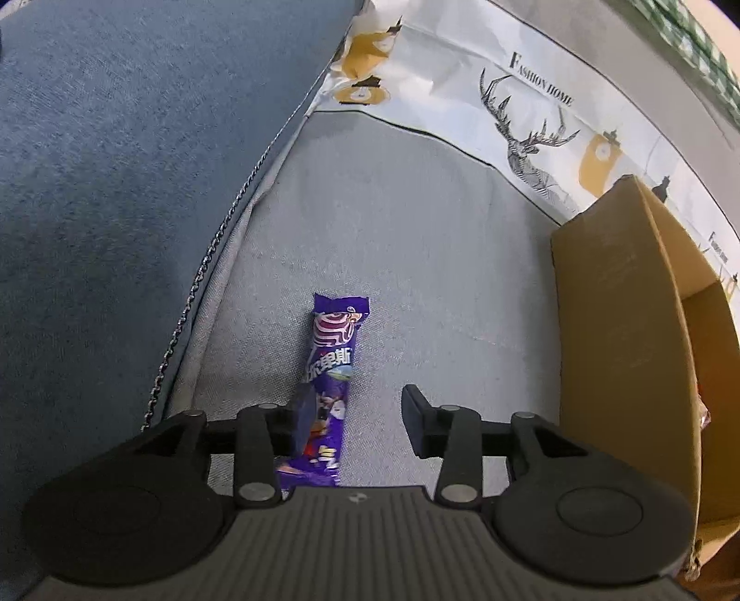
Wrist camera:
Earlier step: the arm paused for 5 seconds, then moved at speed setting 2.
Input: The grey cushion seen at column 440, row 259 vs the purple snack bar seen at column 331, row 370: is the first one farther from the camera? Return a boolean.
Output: True
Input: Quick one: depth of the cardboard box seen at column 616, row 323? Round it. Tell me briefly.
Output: 22 centimeters, roughly.
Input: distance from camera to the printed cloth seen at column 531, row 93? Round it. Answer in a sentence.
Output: Its depth is about 38 centimeters.
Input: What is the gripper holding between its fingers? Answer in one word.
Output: Nothing
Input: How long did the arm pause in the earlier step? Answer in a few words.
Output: 5 seconds
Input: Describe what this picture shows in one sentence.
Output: A black two-fingered gripper reaches over a grey fabric surface with a purple-wrapped snack bar on it, beside an open cardboard box and a white cloth printed with a deer.
